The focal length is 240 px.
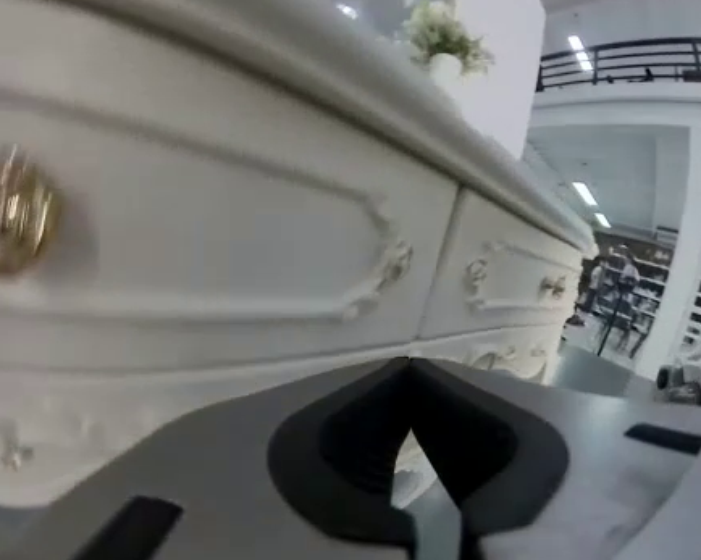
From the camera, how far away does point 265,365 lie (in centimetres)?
12.6

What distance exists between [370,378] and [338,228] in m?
0.069

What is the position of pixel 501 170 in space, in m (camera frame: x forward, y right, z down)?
(0.127, 0.096, -0.071)

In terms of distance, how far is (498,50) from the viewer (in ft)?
1.746

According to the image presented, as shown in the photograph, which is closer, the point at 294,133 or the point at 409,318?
the point at 294,133

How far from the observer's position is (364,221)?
123 mm

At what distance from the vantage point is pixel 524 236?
199 millimetres

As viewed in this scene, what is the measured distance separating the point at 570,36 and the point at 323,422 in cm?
495.1

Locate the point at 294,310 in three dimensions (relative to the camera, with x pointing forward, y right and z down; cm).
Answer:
(12.2, -2.7, 1.5)

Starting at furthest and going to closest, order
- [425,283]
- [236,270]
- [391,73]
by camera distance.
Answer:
[425,283] → [236,270] → [391,73]

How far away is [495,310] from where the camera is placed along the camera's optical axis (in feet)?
0.713

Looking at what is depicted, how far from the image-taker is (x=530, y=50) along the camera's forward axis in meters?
0.623

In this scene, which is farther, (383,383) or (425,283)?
(425,283)

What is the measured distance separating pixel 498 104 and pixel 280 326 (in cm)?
101.5

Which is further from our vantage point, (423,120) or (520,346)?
(520,346)

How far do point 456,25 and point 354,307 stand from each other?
2.002 feet

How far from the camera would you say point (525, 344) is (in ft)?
0.910

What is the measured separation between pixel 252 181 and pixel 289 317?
0.064 meters

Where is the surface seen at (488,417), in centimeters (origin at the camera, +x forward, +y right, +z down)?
(6.1, 3.8, 4.2)

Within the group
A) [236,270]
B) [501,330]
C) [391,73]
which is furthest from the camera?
[501,330]

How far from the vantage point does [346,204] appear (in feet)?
0.377

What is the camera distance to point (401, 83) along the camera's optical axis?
0.255 ft

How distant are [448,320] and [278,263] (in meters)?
0.139
